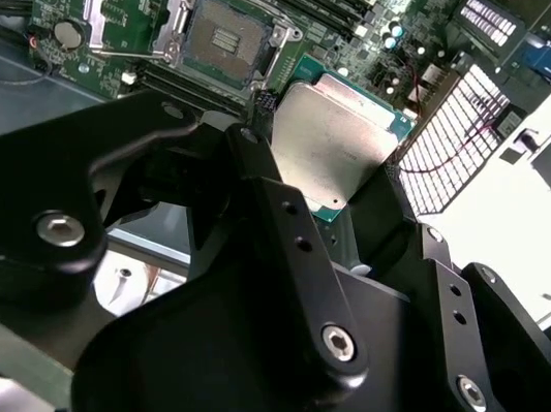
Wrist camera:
Is pixel (230, 203) in excess of 20 cm from the lens? Reply YES or NO. NO
Is pixel (498, 247) or pixel (235, 224) the nearer one? pixel (235, 224)
depth from camera for pixel (271, 77)
In cm, please. Number only. 33.3
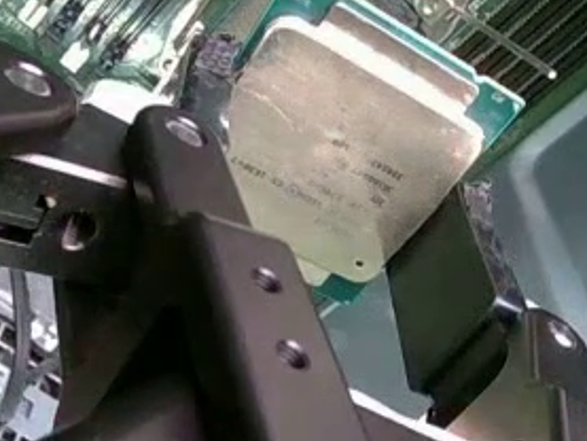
Is pixel (259, 145) in excess of 40 cm from the lens? Reply YES or NO. NO
Is pixel (268, 79) or pixel (172, 425) the nearer one? pixel (172, 425)
depth from camera for pixel (51, 412)
In cm, please. Number only. 37.9
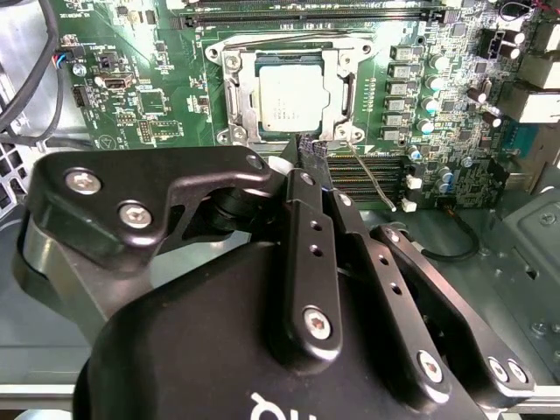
Is pixel (559, 92) in excess of 43 cm from the lens? Reply YES or NO. NO
Is pixel (221, 159) or pixel (513, 231) the nearer one? pixel (221, 159)
depth from camera for pixel (122, 97)
In cm, please. Number only. 23.0
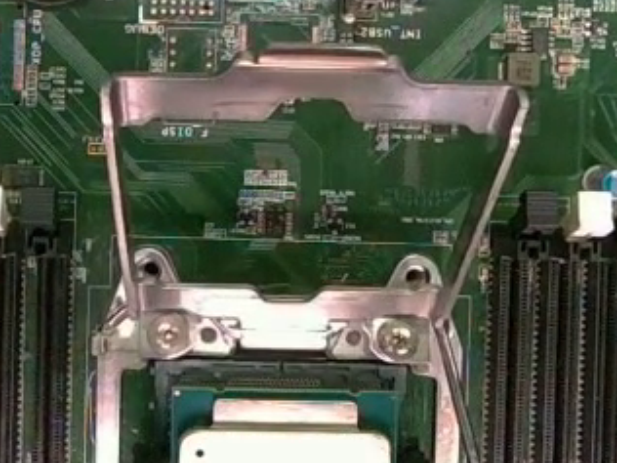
Is pixel (274, 368) in excess of 6.4 cm from the lens? Reply YES or NO. YES
depth from camera for pixel (155, 43)
In cm, please. Number only. 15.8
